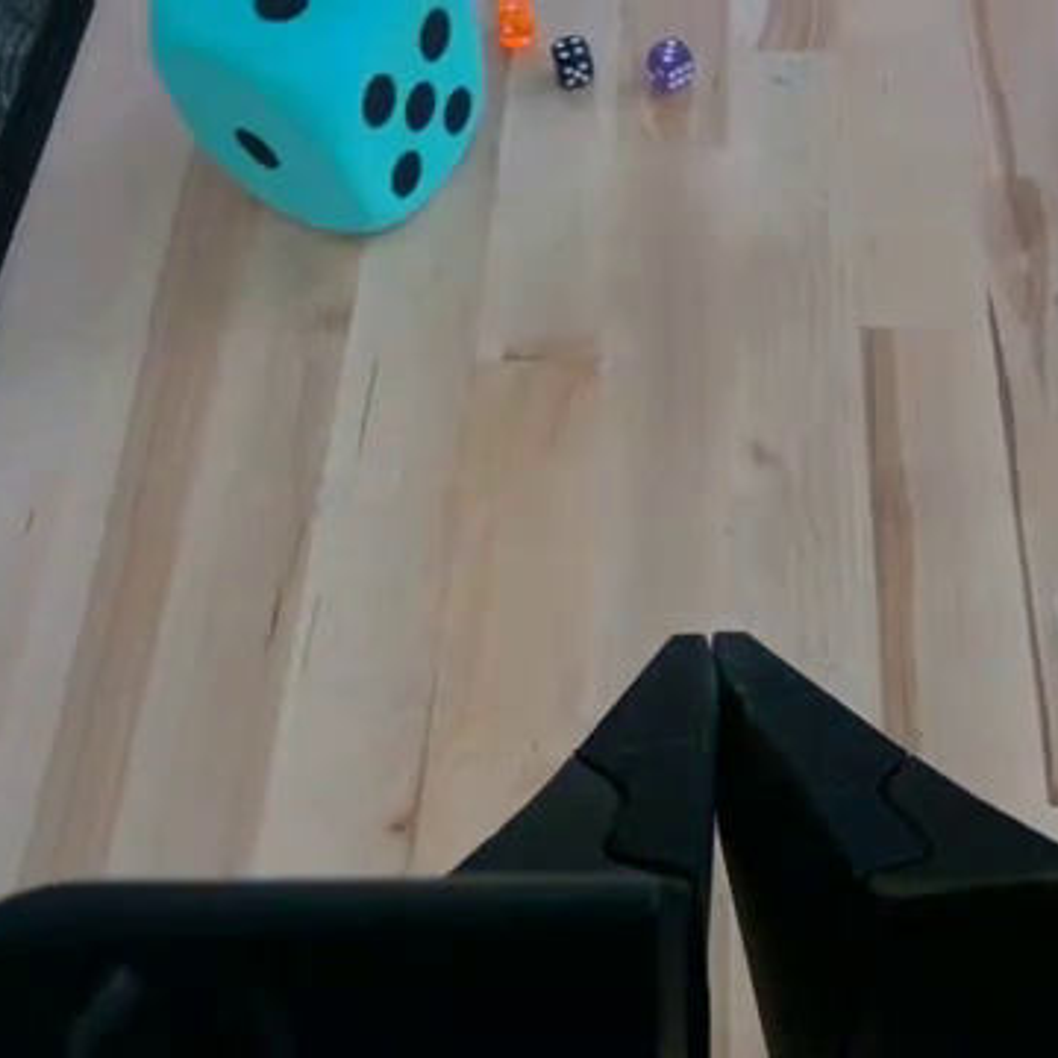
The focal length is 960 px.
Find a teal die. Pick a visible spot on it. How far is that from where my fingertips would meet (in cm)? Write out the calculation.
Where the fingertips would meet: pixel (730, 686), depth ≈ 10.9 cm
Teal die: pixel (324, 89), depth ≈ 28.5 cm
Forward = object depth - fingertip depth = 28.5 - 10.9 = 17.6 cm
Right of the fingertips ≈ -10.4 cm
Down from the fingertips ≈ -14.9 cm
Total distance = √(forward² + right² + down²) = √(17.6² + (-10.4)² + (-14.9)²) = 25.3 cm
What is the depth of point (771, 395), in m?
0.32
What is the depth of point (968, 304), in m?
0.32
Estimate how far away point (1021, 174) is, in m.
0.34
